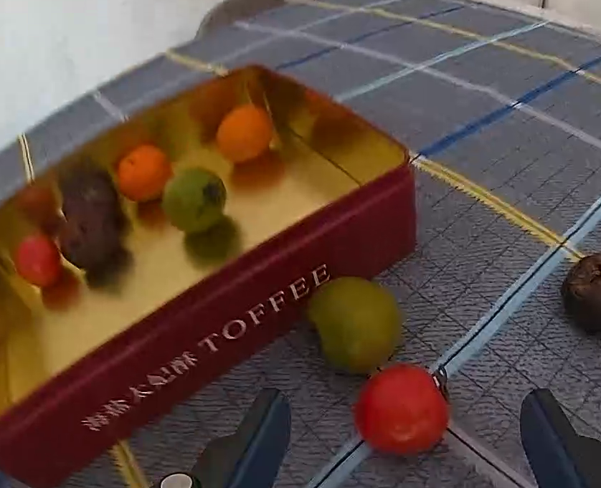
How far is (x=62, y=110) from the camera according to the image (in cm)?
50.3

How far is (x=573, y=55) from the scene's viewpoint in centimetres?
34.8

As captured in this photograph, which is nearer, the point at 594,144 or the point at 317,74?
the point at 594,144

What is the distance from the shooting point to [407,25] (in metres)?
0.450

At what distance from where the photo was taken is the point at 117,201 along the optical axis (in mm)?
279

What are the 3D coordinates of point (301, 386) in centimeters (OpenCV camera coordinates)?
(-0.1, 5.6, 17.0)

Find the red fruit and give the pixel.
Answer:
(401, 409)

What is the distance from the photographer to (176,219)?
9.27 inches

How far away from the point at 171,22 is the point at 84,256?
1.598m

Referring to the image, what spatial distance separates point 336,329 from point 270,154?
0.167 meters

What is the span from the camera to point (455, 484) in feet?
0.419

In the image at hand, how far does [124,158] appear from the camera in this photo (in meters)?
0.282

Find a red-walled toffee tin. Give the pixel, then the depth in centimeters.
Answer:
(235, 326), 17.0 centimeters

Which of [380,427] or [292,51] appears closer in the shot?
[380,427]

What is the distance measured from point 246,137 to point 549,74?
10.32 inches

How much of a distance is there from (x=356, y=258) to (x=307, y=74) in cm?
25.3

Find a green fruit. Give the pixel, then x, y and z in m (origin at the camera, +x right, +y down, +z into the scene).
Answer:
(356,324), at (0.019, 0.028, 0.152)

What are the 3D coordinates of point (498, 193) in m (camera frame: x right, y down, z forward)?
(0.107, -0.030, 0.224)

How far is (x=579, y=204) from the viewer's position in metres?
0.206

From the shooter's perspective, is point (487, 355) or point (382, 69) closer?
point (487, 355)
